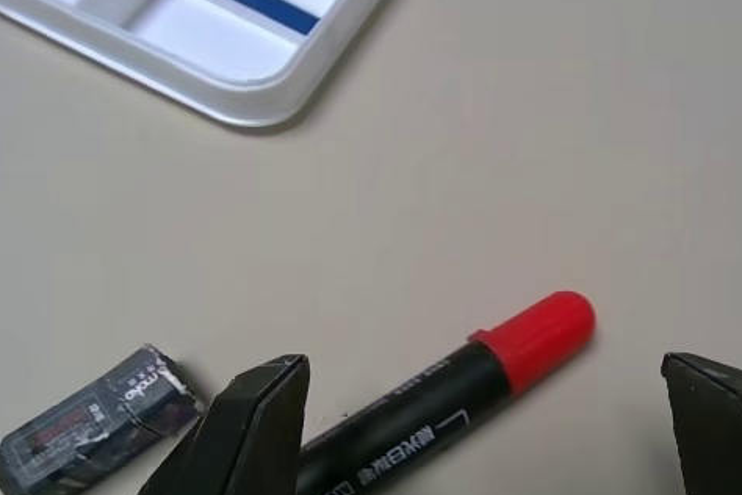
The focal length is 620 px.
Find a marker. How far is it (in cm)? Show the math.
Position in the image: (432, 414)
Opposite edges: (407, 382), (450, 445)
Apparent size = √((450 − 407)² + (445 − 382)²) = 76 px
True size ≈ 1.9 cm
Distance = focal length × true size ÷ apparent size = 620 × 1.9 ÷ 76 = 15.5 cm
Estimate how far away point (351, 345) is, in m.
0.169
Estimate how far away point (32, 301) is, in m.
0.159
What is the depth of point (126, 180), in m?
0.173
